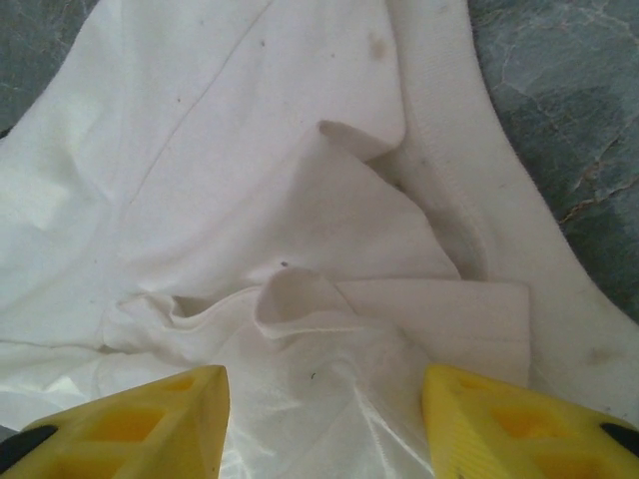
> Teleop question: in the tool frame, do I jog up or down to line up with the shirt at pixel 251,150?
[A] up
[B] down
A
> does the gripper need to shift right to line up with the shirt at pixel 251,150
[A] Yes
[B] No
B
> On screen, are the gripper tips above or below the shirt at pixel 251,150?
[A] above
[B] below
B
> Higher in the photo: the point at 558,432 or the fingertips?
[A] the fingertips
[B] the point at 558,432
A
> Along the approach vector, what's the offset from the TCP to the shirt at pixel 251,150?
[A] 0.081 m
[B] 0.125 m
A
